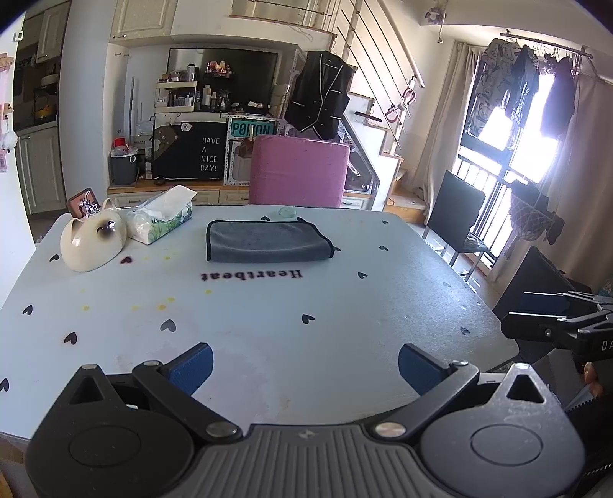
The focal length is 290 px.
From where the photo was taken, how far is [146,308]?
0.463m

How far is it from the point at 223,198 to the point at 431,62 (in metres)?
2.605

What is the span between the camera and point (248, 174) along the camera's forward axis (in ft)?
7.128

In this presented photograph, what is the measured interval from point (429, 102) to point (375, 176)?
4.004 feet

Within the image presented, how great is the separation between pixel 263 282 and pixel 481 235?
2.764 meters

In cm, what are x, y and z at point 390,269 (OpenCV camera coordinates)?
(21.9, -2.6, 72.1)

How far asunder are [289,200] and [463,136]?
2.062 meters

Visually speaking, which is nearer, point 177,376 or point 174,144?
point 177,376

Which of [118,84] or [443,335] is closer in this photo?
[443,335]

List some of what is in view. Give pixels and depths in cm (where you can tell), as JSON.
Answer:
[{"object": "small glass dish", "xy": [288, 212]}, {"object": "pink chair", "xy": [299, 171], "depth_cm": 203.4}, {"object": "grey towel", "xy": [266, 241], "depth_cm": 69.3}, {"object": "cream cat-shaped bowl", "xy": [94, 241], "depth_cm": 47.6}, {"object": "pale blue table", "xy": [268, 326], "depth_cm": 49.7}, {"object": "tissue pack", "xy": [161, 217], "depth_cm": 58.9}]

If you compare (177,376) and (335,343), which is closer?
(177,376)

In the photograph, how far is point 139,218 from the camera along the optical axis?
1.885 ft

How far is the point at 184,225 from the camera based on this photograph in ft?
2.313

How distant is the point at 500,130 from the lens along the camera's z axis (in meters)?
2.005

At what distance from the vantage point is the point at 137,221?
576 mm

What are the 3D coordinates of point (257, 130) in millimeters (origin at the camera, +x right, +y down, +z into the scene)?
(-367, -1142, 1953)

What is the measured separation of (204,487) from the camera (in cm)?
4.3

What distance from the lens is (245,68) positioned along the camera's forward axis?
1925mm
